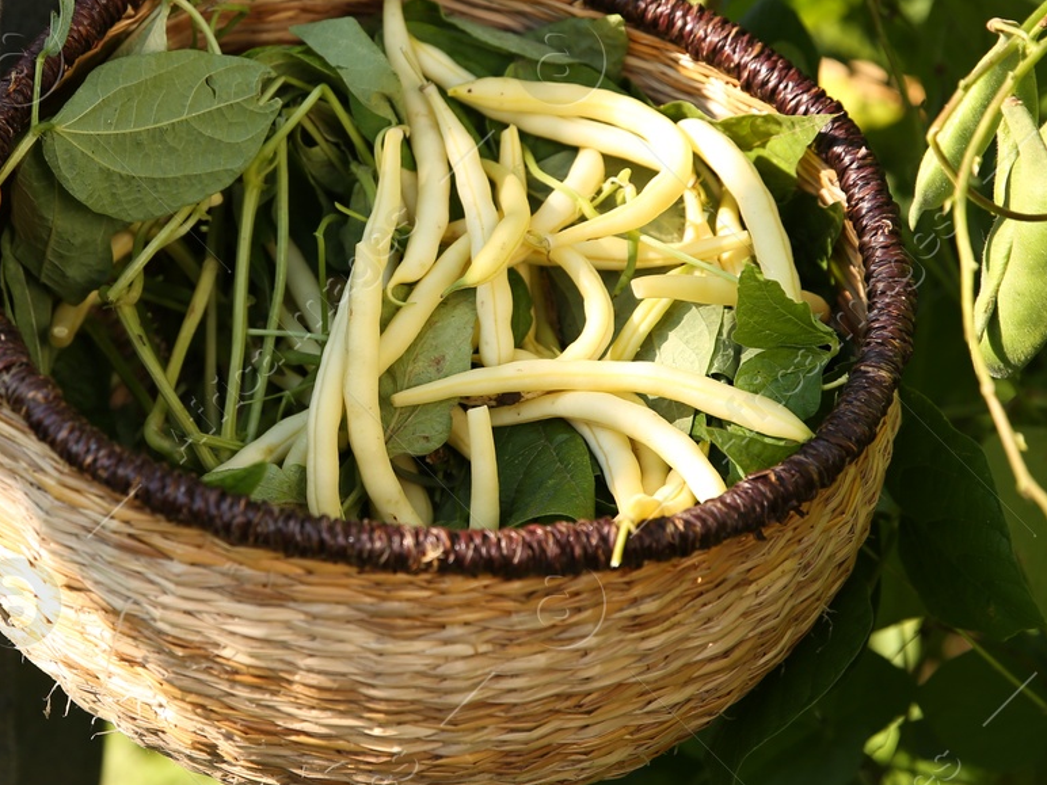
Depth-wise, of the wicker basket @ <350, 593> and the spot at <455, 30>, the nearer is the wicker basket @ <350, 593>.
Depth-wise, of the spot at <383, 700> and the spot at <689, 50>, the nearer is the spot at <383, 700>.
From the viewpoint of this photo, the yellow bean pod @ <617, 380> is 76.4 cm away.
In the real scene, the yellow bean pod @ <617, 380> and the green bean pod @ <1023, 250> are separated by 14.5 cm, point to point.
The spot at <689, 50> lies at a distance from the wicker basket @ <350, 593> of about 28.8 cm.
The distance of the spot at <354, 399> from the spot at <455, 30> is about 19.6 cm.
